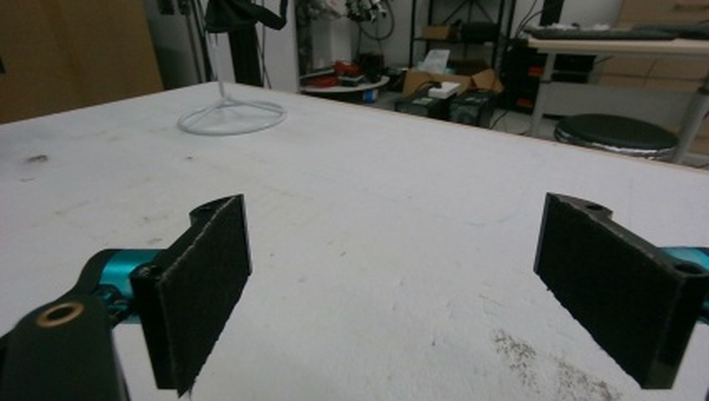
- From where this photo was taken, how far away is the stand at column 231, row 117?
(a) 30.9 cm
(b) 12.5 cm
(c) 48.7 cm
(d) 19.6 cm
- c
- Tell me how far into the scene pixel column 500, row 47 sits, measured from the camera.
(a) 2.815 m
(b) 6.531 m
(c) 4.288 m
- a
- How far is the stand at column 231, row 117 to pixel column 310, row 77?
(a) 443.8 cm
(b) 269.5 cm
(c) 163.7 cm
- b
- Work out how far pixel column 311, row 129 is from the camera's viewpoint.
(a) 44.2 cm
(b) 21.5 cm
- a
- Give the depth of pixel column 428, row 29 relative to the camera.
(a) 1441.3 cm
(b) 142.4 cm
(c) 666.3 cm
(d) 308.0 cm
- d
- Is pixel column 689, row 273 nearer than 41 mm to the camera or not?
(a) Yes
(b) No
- b
